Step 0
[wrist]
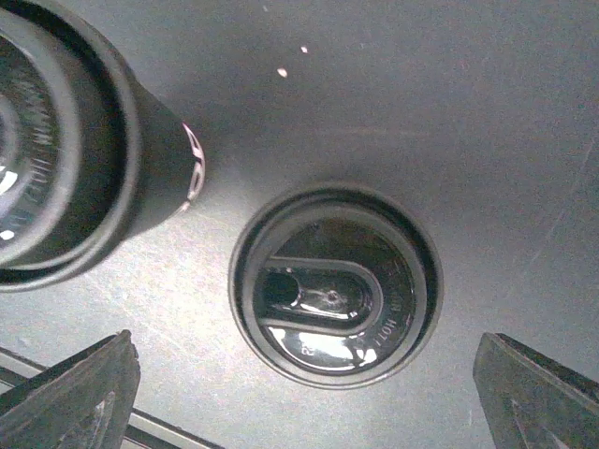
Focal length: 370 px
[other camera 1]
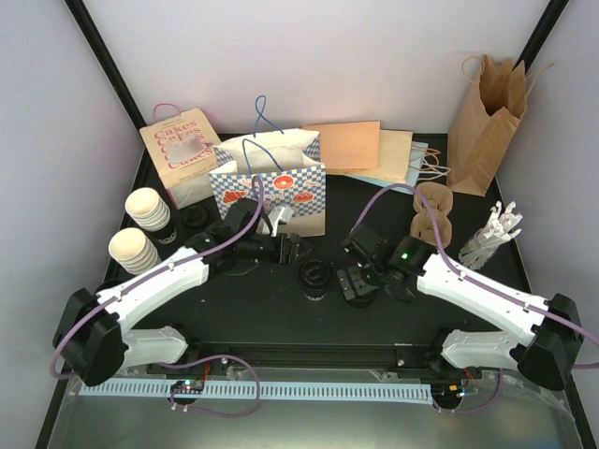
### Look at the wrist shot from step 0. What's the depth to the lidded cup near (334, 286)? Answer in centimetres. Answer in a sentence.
The picture puts the lidded cup near (334, 286) at a depth of 14.2 centimeters.

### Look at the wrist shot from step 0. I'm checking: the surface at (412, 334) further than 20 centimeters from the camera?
Nope.

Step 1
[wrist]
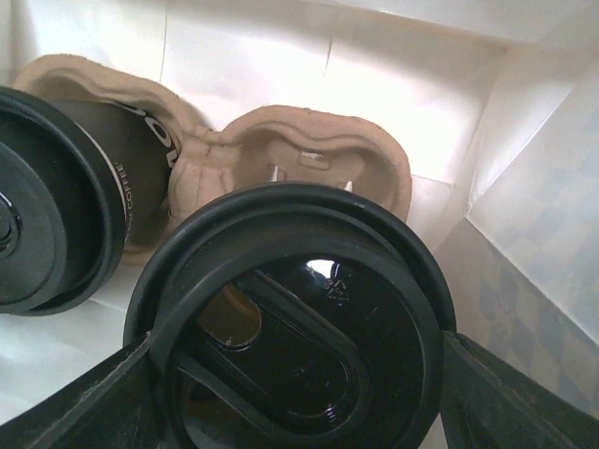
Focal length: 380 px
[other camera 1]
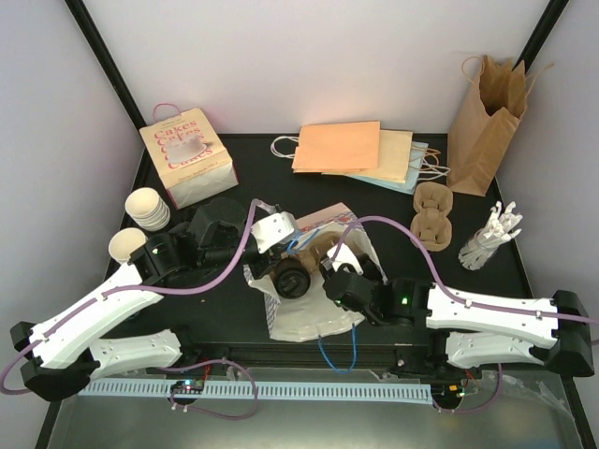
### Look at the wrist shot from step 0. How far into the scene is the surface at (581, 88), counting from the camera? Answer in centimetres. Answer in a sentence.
The scene depth at the surface at (581, 88) is 19.9 centimeters.

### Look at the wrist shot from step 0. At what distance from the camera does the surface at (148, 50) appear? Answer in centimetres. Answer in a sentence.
The scene depth at the surface at (148, 50) is 20.9 centimeters.

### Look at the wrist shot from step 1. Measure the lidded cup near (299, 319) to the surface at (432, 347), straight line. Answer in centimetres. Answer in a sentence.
The distance from the lidded cup near (299, 319) to the surface at (432, 347) is 3.3 centimeters.

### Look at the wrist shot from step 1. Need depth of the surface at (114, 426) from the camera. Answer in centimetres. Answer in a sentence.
As far as I can tell, the surface at (114, 426) is 7.4 centimeters from the camera.

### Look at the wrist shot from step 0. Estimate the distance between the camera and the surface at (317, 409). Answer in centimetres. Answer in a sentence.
The surface at (317, 409) is at a depth of 22.4 centimeters.

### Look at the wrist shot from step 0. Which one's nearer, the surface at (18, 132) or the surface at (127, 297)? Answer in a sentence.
Of the surface at (18, 132) and the surface at (127, 297), the one in front from the camera's view is the surface at (18, 132).

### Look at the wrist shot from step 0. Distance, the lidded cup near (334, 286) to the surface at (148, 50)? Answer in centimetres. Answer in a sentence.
The lidded cup near (334, 286) and the surface at (148, 50) are 17.3 centimeters apart.

